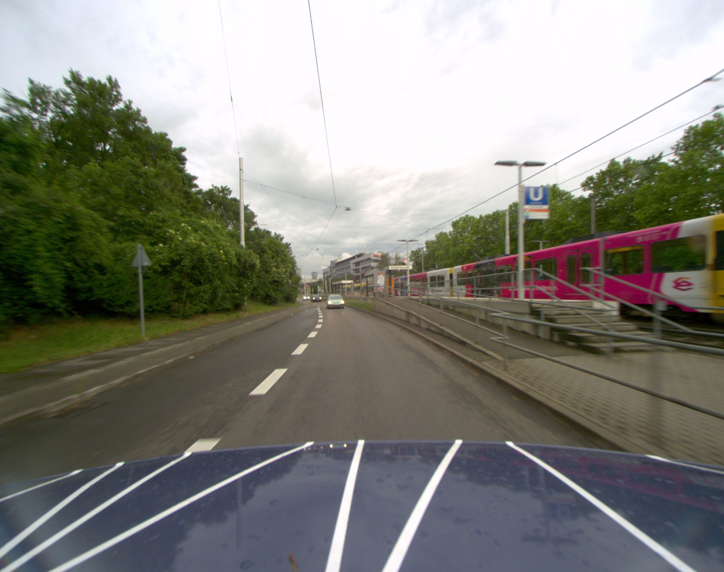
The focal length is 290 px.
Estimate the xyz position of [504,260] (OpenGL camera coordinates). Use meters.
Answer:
(9.17, 1.65, -18.62)

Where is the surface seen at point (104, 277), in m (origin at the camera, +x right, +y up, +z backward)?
(-8.64, 0.26, -9.67)

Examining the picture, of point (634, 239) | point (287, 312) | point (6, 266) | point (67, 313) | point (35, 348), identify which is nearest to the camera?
point (6, 266)

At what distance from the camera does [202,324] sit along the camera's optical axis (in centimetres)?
1348

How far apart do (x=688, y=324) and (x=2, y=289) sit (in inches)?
782

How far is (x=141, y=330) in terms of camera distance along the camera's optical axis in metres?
10.7

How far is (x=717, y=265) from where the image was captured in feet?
28.5

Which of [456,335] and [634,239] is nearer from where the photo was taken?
[456,335]

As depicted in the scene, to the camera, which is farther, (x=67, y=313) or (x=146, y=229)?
(x=146, y=229)

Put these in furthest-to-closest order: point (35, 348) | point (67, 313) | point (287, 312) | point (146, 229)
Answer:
point (287, 312), point (146, 229), point (67, 313), point (35, 348)

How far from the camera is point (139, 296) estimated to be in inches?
376

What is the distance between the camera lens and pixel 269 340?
429 inches

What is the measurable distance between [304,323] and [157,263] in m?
7.76

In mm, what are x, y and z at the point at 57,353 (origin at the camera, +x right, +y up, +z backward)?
(-7682, -1698, -7205)

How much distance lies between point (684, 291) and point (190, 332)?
717 inches

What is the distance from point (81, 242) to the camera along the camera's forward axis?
767 cm

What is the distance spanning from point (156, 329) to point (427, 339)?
10.3 metres

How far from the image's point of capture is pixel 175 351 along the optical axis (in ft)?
28.0

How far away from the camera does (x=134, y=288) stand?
1091cm

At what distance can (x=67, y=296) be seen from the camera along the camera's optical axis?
8930 mm

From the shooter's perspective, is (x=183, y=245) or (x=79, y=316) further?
(x=183, y=245)

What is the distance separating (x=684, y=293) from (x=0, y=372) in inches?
720

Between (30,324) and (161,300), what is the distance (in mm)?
4080
